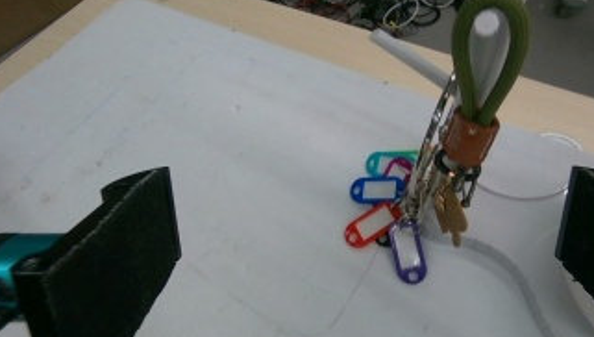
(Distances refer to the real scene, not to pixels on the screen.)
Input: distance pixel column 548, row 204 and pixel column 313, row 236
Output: Approximately 0.179 m
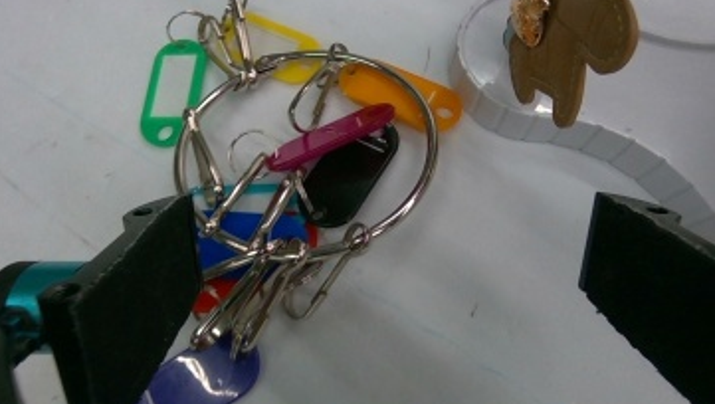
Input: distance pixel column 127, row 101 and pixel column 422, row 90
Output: Approximately 0.117 m
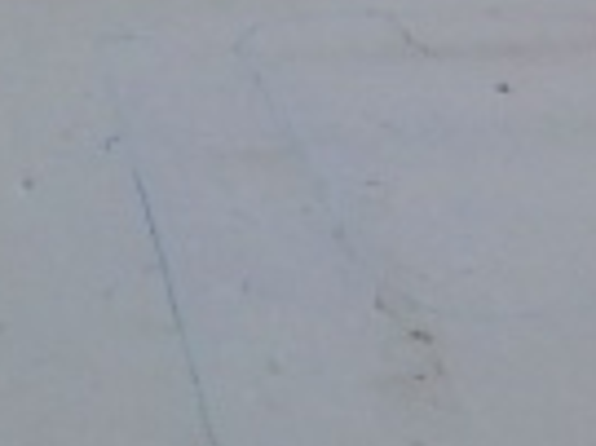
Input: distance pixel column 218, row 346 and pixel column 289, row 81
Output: Approximately 0.142 m
